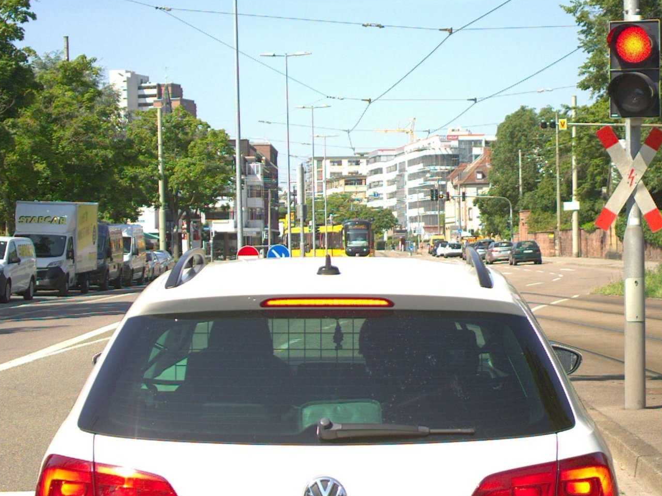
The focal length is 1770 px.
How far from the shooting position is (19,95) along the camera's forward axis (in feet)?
181

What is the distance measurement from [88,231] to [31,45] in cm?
648

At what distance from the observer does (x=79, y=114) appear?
64335mm

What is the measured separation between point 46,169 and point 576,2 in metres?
20.2

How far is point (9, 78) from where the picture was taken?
183 feet

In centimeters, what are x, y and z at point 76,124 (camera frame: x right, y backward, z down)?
(-952, -6627, -457)

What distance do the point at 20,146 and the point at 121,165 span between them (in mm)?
18904

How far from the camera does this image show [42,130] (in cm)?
6368

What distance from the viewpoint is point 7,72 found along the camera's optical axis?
55.5m

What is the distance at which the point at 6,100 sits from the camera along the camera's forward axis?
55.7m

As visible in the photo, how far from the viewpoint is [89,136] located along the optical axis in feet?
209

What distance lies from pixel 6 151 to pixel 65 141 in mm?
9592

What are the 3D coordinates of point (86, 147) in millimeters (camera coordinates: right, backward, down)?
(-8812, -64096, -3618)

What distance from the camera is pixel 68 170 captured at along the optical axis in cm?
6488

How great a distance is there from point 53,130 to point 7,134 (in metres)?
8.53

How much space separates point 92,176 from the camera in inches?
2904

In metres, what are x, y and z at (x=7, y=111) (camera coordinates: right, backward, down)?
(-9.84, -54.10, -4.13)
